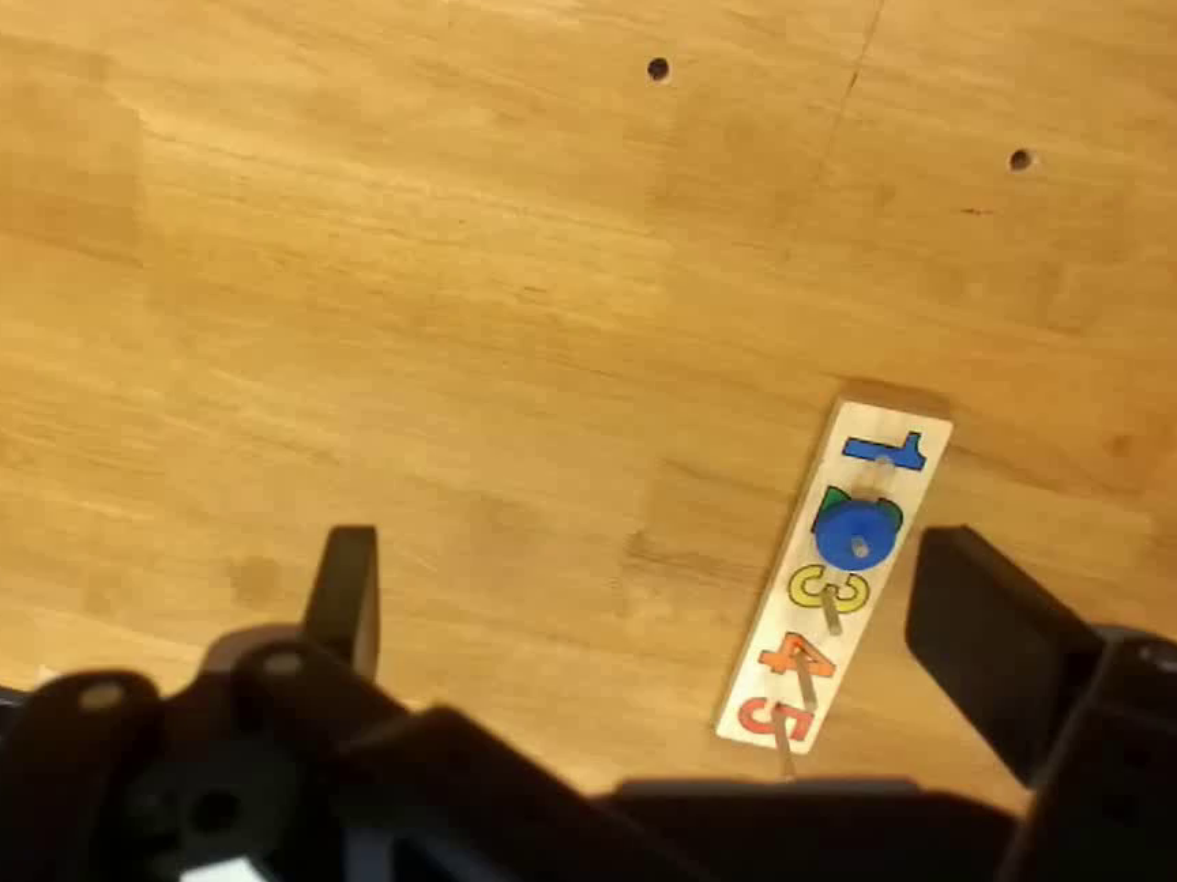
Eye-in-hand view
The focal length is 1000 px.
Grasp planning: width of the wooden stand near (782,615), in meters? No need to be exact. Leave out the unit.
0.06

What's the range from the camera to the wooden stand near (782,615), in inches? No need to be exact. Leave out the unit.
21

